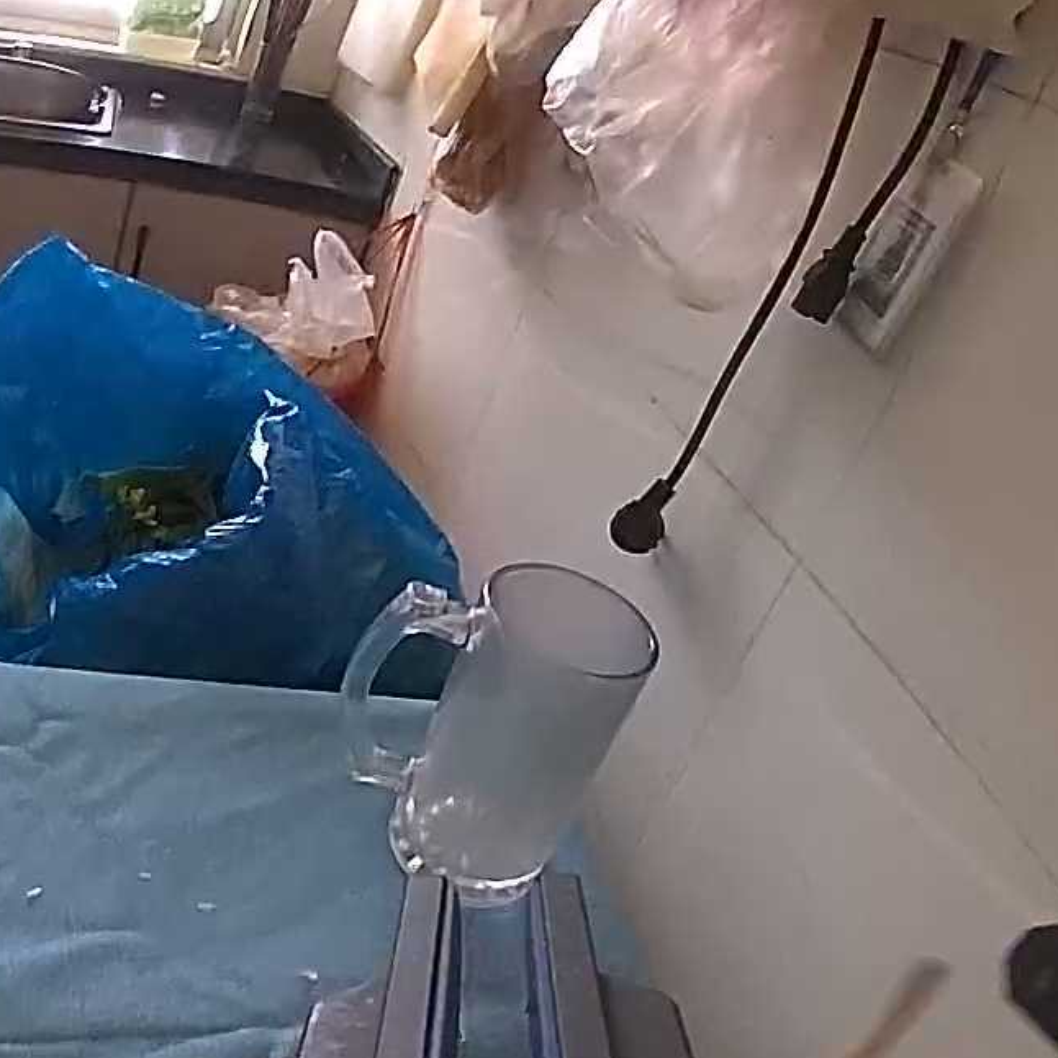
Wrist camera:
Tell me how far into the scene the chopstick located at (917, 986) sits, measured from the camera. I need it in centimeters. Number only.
45.9
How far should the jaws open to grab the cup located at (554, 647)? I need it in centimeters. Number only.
11.9
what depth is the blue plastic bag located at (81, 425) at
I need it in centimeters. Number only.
68.3
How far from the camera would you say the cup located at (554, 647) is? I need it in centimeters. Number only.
41.1
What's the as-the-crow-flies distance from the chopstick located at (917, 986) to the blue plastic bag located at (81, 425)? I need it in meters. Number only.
0.657
